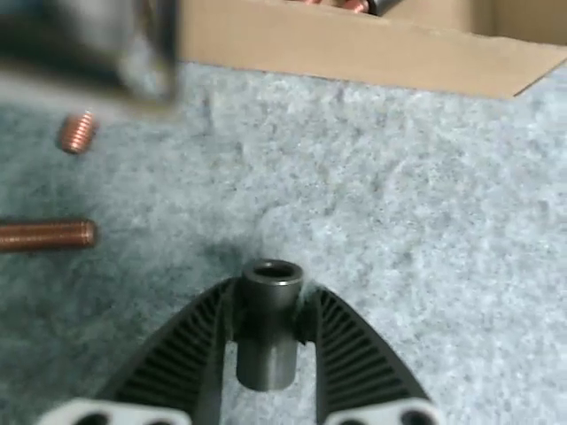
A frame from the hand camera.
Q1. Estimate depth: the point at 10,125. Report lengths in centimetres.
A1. 14.1 centimetres

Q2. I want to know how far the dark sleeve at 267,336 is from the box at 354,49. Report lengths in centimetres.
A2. 10.5 centimetres

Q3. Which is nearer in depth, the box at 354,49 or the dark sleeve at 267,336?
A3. The dark sleeve

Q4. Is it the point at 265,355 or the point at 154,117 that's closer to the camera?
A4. The point at 265,355

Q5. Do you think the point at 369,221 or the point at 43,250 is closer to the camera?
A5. The point at 43,250

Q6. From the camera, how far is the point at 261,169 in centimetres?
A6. 15.0 centimetres

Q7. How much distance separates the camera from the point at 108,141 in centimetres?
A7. 14.4 centimetres

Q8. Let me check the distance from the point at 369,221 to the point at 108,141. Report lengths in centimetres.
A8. 10.0 centimetres

